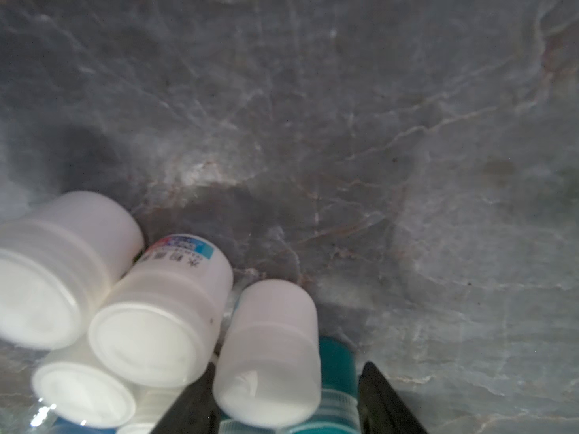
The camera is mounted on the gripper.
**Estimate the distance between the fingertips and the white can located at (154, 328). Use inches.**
2 in

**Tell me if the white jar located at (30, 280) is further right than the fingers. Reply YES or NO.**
NO

